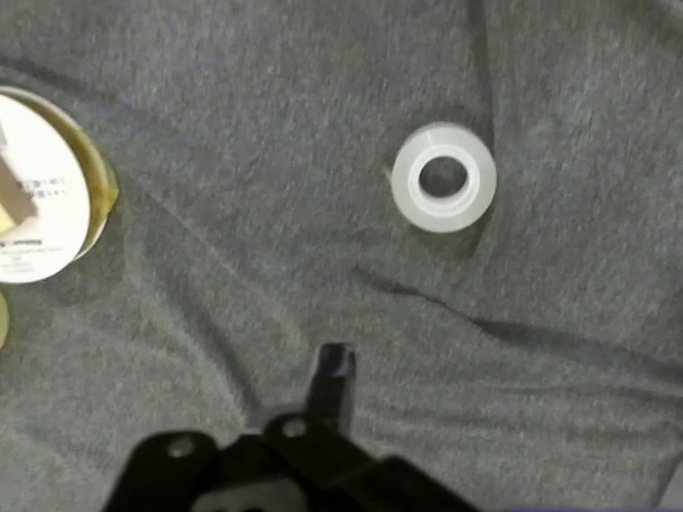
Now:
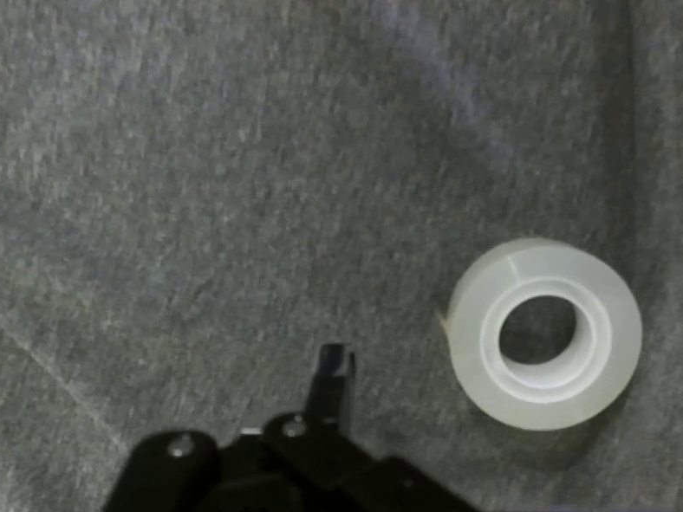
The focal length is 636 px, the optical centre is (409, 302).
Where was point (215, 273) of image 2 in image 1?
[260, 152]
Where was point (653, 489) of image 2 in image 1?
[516, 268]
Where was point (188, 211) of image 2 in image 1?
[242, 117]
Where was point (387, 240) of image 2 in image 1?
[356, 128]
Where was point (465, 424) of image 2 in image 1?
[406, 234]
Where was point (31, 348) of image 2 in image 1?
[162, 201]
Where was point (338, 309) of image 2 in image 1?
[330, 171]
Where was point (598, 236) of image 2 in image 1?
[476, 119]
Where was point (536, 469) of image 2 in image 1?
[451, 259]
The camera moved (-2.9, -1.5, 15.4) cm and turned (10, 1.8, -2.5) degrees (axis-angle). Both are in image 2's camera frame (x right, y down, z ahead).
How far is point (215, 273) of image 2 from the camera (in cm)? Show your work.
In image 1: (260, 152)
Lens distortion: small
Corrected for the turn = (260, 152) rotated by (-10, -1.8, 2.5) degrees = (247, 258)
Shift in x = 247 − 215 = 32 px
Pixels from centre = 247 − 409 = -162 px
Depth = (focal length × move right − pixels from centre × move ahead) ÷ shift = (636 × (-2.9) − (-162) × 15.4) ÷ 32 = (-1844.4 − (-2494.8)) ÷ 32 = 650.4 ÷ 32 = 20.3 cm
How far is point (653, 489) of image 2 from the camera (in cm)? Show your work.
In image 1: (516, 268)
Lens distortion: small
Corrected for the turn = (516, 268) rotated by (-10, -1.8, 2.5) degrees = (495, 384)
Shift in x = 495 − 653 = -158 px
Pixels from centre = 495 − 409 = 86 px
Depth = (focal length × move right − pixels from centre × move ahead) ÷ shift = (636 × (-2.9) − 86 × 15.4) ÷ (-158) = (-1844.4 − 1324.4) ÷ (-158) = -3168.8 ÷ (-158) = 20.1 cm
